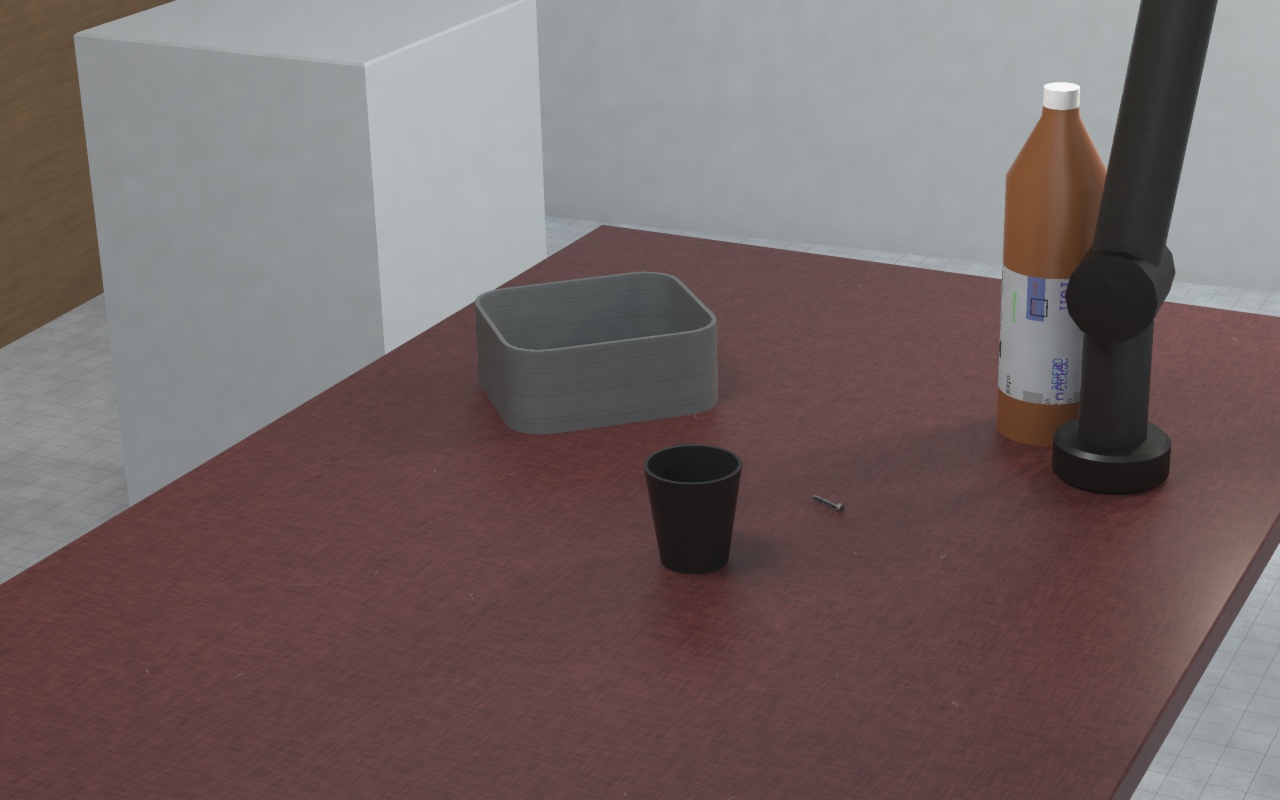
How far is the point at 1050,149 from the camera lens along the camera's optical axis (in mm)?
1929

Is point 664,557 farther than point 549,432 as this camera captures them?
No

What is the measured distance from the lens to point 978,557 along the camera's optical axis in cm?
181.2

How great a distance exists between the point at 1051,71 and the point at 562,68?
3.655 feet

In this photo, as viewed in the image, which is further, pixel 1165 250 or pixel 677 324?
pixel 677 324

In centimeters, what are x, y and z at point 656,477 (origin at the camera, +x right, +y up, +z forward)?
(1.3, -6.0, 176.8)

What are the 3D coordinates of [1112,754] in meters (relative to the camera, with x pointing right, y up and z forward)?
(0.315, -0.237, 1.532)

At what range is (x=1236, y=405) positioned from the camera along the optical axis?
6.847ft

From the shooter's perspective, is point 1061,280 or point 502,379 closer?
point 1061,280

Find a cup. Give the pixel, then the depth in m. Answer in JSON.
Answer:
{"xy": [693, 505], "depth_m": 1.764}

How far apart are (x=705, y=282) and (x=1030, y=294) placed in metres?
0.541

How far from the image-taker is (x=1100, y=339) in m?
1.872

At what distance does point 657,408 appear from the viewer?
6.844 feet

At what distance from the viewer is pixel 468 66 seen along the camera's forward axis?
127.70 inches

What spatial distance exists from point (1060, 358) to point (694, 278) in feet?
1.863

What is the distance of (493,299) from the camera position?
2187mm

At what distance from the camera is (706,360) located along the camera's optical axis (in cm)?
208.9

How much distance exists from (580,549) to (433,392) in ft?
1.233
